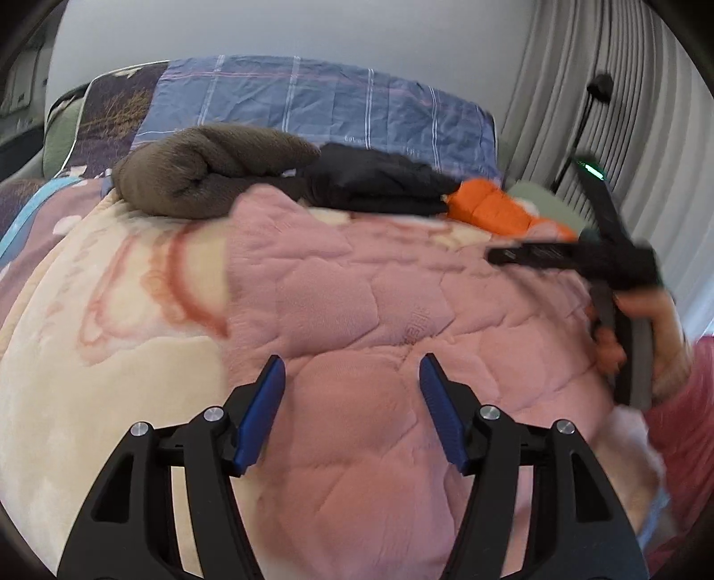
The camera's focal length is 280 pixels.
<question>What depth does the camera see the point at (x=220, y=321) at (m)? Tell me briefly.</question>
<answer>About 0.189 m.</answer>
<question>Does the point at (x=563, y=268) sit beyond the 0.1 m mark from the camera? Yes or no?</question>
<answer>yes</answer>
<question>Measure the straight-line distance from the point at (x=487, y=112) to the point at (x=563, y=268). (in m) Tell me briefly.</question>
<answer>Estimated: 1.422 m.</answer>
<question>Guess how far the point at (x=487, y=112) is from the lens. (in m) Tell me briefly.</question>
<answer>Close to 1.094 m.</answer>
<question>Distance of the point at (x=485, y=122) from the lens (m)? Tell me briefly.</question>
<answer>Roughly 1.092 m.</answer>
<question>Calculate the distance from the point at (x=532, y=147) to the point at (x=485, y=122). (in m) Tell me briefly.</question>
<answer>Looks like 0.381 m.</answer>
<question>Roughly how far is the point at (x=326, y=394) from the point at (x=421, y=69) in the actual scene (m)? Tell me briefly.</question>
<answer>1.483 m or so.</answer>
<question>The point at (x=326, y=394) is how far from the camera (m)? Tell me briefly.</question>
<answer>0.110 m from the camera.</answer>
